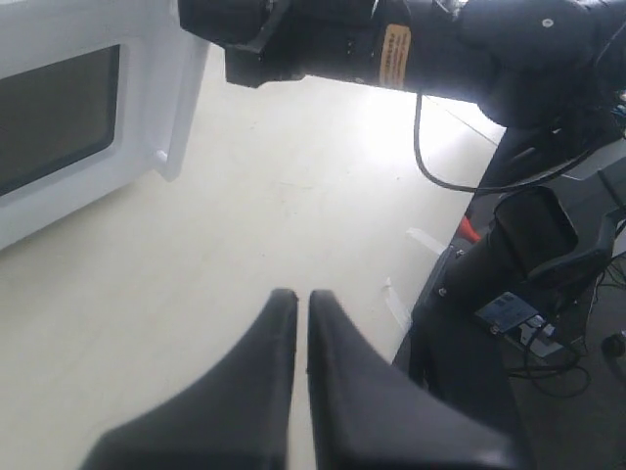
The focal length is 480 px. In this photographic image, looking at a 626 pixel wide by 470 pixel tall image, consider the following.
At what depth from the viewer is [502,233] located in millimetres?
522

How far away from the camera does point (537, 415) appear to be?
583 mm

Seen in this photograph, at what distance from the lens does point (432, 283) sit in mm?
603

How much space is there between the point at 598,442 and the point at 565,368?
0.092m

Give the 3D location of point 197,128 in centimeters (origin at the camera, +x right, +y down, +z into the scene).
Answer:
(-15.2, -11.3, 64.3)

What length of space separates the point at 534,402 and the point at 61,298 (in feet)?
1.791

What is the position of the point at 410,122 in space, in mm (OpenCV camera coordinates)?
(171, -156, 831)

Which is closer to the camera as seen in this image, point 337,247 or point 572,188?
point 572,188

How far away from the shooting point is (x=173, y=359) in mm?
455

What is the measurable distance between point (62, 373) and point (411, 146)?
58.9cm

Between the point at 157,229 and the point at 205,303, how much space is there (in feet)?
0.331

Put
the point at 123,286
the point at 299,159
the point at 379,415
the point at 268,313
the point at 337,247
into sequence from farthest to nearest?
the point at 299,159 > the point at 337,247 > the point at 123,286 > the point at 268,313 > the point at 379,415

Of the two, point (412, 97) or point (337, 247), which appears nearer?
point (337, 247)

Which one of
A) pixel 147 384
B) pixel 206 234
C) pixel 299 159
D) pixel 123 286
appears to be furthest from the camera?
pixel 299 159

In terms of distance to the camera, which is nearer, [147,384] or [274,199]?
[147,384]

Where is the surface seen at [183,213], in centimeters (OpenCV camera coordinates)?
(-14.7, 0.1, 55.5)

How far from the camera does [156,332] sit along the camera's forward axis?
0.465 meters

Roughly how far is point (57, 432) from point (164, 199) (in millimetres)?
258

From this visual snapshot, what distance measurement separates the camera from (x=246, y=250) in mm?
557

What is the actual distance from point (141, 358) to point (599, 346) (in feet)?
1.884

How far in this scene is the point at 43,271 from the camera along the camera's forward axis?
462 millimetres

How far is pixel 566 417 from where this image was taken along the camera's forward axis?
0.595 metres

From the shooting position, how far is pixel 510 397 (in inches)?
21.92
